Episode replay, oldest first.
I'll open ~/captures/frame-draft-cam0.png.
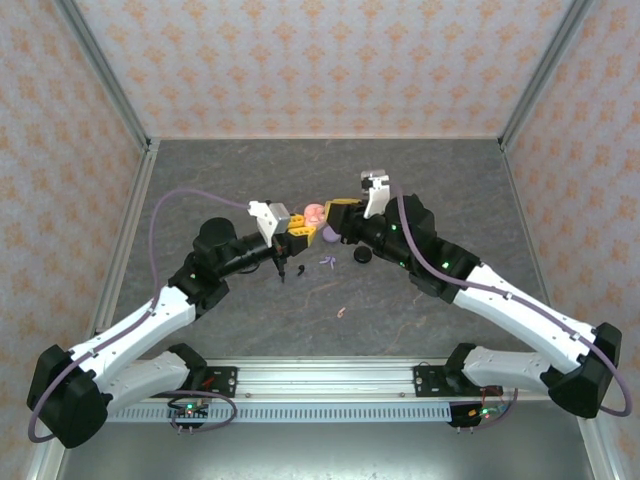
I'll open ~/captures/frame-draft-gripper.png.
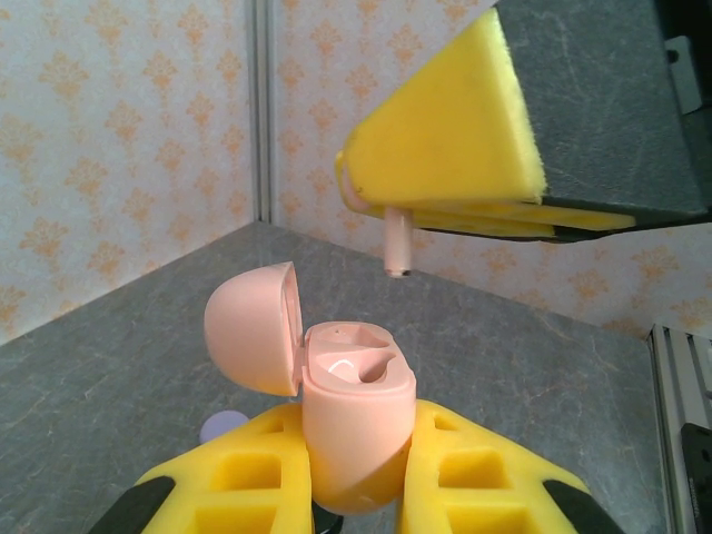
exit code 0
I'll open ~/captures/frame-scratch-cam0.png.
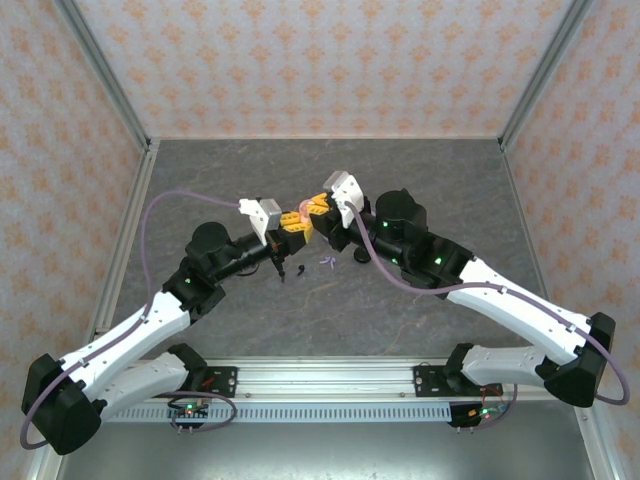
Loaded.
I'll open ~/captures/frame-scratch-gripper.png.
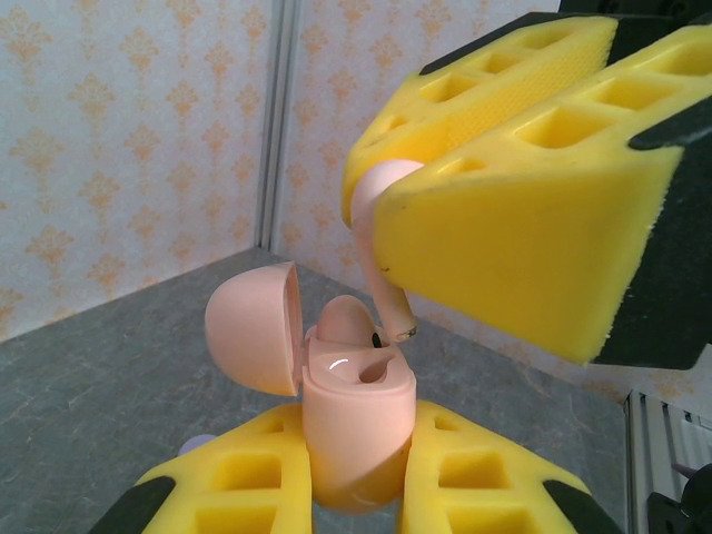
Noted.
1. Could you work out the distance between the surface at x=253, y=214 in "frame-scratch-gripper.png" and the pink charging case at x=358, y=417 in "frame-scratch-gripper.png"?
approx 87.8 cm
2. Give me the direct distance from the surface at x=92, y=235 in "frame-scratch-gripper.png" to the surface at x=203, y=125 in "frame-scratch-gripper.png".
Straight line: 24.7 cm.
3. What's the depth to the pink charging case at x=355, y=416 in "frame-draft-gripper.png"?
The pink charging case at x=355, y=416 in "frame-draft-gripper.png" sits about 6.7 cm away.
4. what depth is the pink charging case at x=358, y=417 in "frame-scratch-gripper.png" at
Roughly 6.7 cm from the viewpoint.
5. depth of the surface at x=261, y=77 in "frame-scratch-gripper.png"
Looks like 78.8 cm.
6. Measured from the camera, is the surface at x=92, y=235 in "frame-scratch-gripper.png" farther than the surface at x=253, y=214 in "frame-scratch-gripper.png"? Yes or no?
No
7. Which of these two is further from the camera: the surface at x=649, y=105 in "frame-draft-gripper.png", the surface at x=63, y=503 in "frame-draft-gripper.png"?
The farther one is the surface at x=63, y=503 in "frame-draft-gripper.png".
